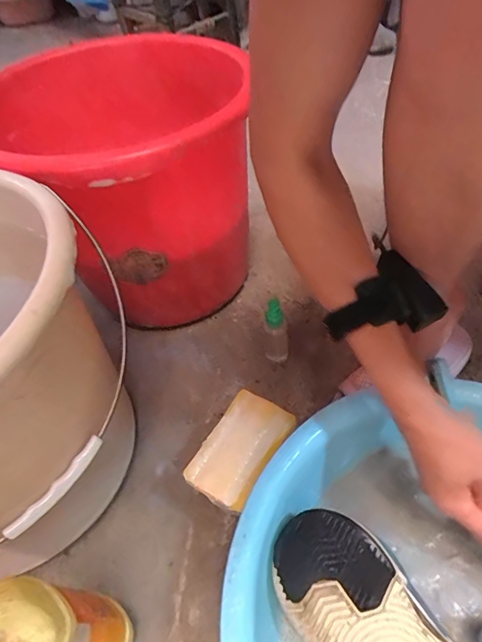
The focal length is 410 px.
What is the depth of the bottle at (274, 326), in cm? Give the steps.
Endpoints: (274, 297), (278, 363)
Real size ≈ 8.9 cm
Size in the image = √((278 - 274)² + (363 - 297)²) = 66 px
Distance = focal length × real size / size in the image = 410 × 8.9 / 66 = 55.3 cm
